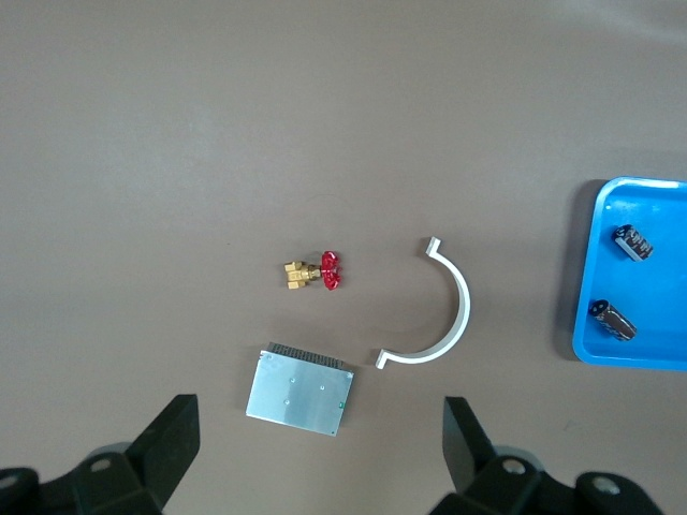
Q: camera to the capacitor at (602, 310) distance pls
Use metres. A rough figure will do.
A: 0.58
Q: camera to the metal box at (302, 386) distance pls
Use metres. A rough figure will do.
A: 0.57
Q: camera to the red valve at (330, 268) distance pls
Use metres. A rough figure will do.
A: 0.54
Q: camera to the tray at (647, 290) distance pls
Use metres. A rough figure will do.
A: 0.60
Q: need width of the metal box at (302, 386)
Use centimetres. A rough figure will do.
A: 13
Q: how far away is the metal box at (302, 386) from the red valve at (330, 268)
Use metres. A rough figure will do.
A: 0.17
